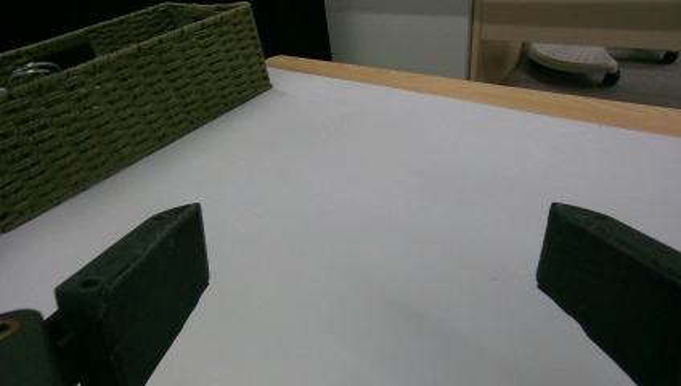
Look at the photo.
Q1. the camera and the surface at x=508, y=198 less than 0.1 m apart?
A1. no

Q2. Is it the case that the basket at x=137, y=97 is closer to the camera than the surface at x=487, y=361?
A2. no

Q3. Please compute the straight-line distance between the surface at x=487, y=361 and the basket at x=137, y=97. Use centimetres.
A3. Best guess: 43.3 cm.

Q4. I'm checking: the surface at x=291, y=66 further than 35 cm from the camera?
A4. yes

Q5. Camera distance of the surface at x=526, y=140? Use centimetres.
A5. 33.1 cm.

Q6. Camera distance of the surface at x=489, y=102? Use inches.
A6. The surface at x=489, y=102 sits about 17.1 in away.

